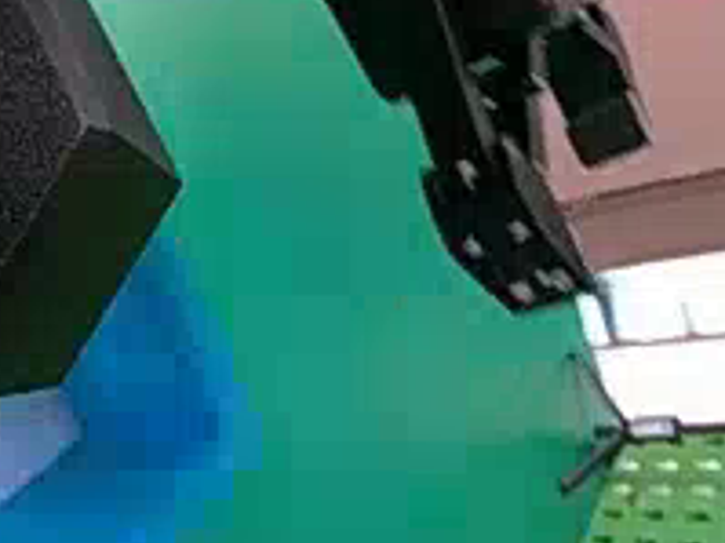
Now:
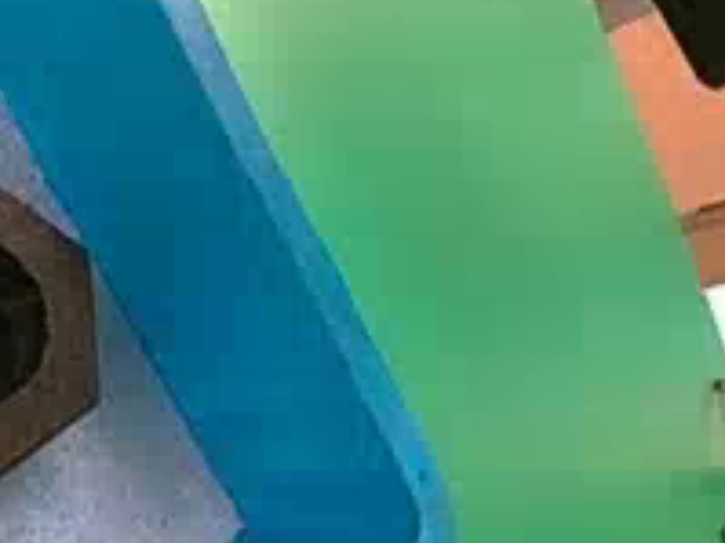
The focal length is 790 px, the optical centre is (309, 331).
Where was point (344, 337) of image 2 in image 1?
[164, 276]
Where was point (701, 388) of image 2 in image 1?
[555, 357]
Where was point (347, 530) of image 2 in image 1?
[166, 439]
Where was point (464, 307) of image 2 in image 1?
[319, 264]
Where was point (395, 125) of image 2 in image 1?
[265, 94]
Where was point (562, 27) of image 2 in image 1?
hidden
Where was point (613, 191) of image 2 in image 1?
hidden
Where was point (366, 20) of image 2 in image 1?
out of view
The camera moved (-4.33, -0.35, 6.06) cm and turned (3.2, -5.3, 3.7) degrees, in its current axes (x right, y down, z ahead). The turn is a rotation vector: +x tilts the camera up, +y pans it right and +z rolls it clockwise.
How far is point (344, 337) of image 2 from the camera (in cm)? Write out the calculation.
Match in image 1: (164, 276)
Lens distortion: small
With the camera's turn undone = (164, 276) rotated by (-3.2, 5.3, -3.7) degrees = (237, 328)
Shift in x = 237 - 344 = -107 px
Pixels from centre = 237 - 309 = -72 px
Depth = (focal length · move right - pixels from centre · move ahead) / shift = (790 · (-4.33) - (-72) · 6.06) / (-107) = (-3420.7 - (-436.32)) / (-107) = -2984.38 / (-107) = 27.9 cm
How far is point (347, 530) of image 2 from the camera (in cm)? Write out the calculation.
Match in image 1: (166, 439)
Lens distortion: small
With the camera's turn undone = (166, 439) rotated by (-3.2, 5.3, -3.7) degrees = (248, 489)
Shift in x = 248 - 347 = -99 px
Pixels from centre = 248 - 309 = -61 px
Depth = (focal length · move right - pixels from centre · move ahead) / shift = (790 · (-4.33) - (-61) · 6.06) / (-99) = (-3420.7 - (-369.66)) / (-99) = -3051.04 / (-99) = 30.8 cm
